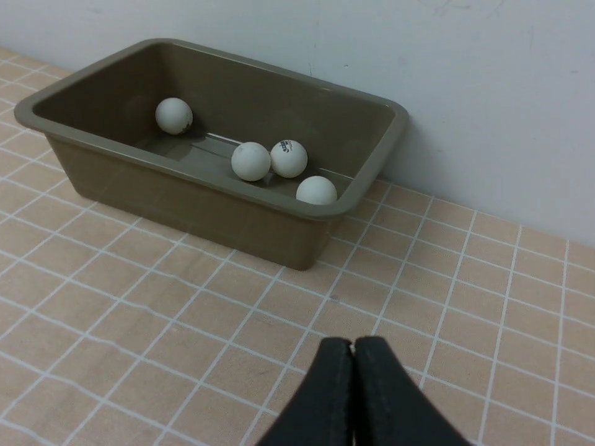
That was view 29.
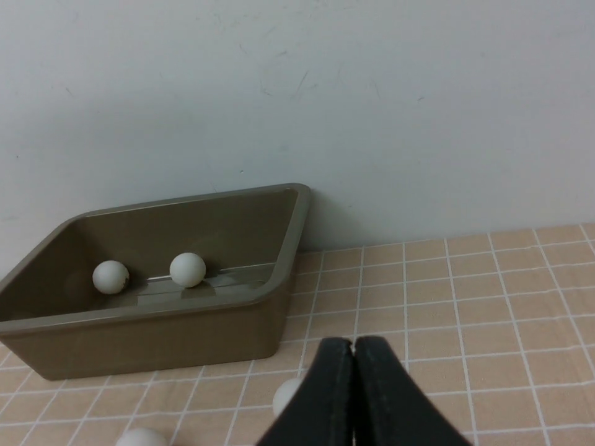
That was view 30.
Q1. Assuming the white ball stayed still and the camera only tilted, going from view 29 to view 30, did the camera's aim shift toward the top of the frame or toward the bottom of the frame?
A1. toward the top of the frame

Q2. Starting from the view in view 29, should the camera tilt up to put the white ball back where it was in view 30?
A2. yes

